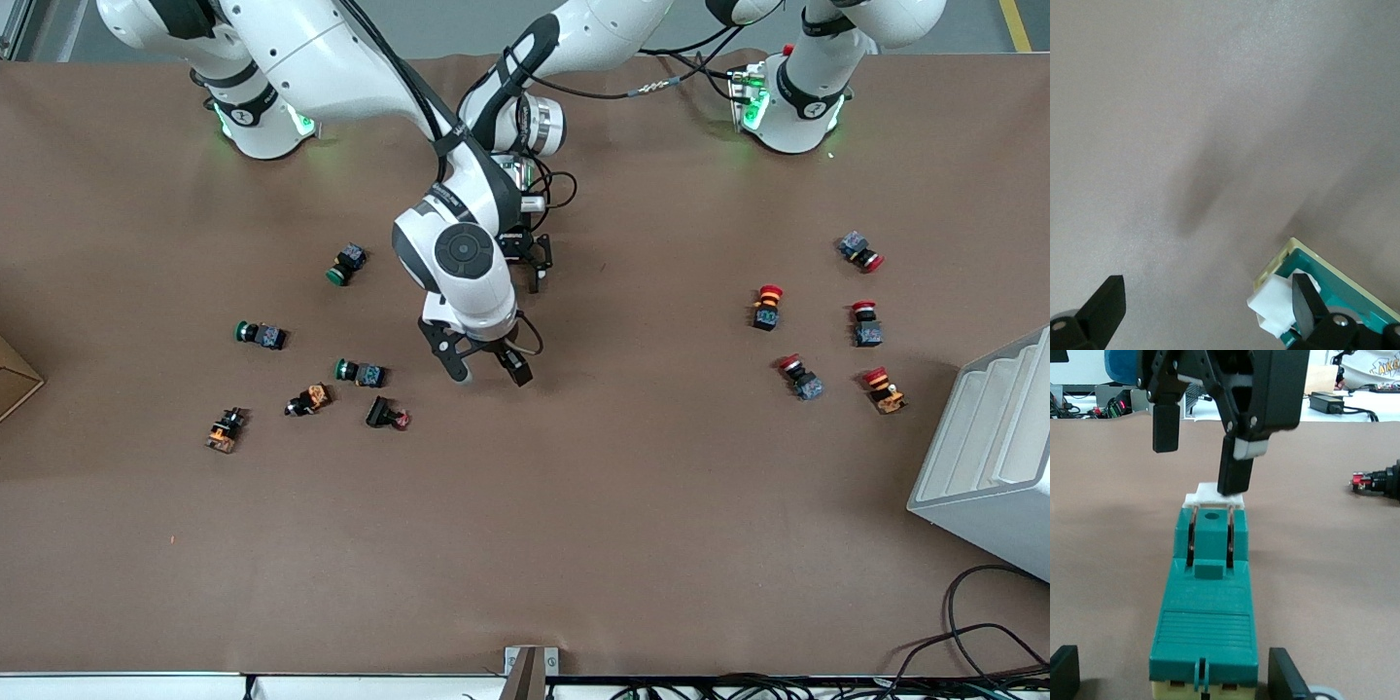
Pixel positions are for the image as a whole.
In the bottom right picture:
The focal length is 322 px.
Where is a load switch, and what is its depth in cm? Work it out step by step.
Location: (1204, 607)
Edges: (1163, 594), (1252, 594)
Apparent size = 1252 − 1163 = 89 px
True size ≈ 4.2 cm
Depth = focal length × true size / apparent size = 322 × 4.2 / 89 = 15.2 cm
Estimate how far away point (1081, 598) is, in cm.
19.6
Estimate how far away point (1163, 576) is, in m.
0.215
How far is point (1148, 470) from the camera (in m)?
0.399
